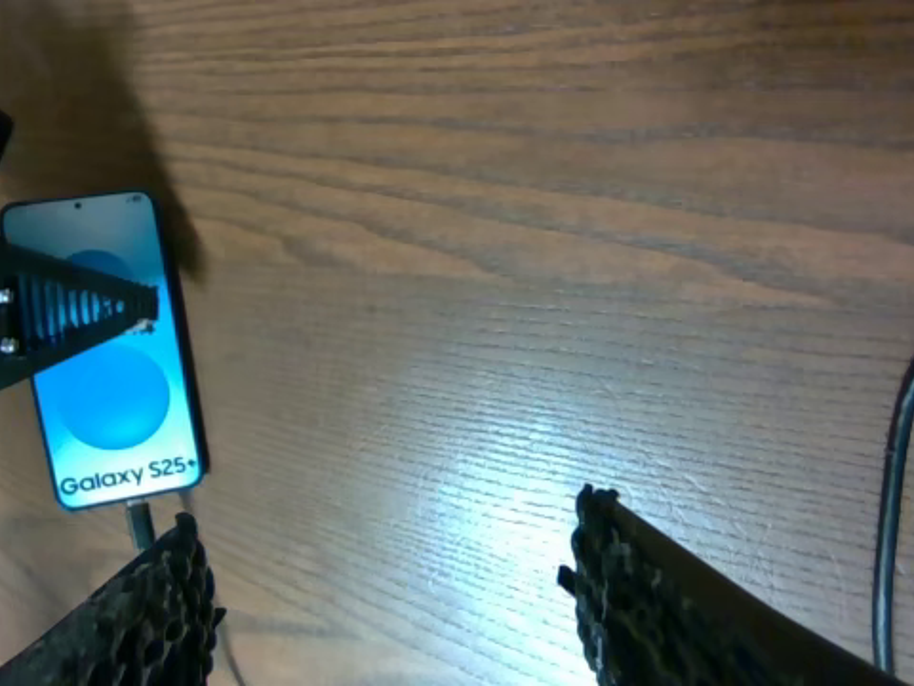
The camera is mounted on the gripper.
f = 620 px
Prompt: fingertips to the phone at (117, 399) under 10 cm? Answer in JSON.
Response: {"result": false}

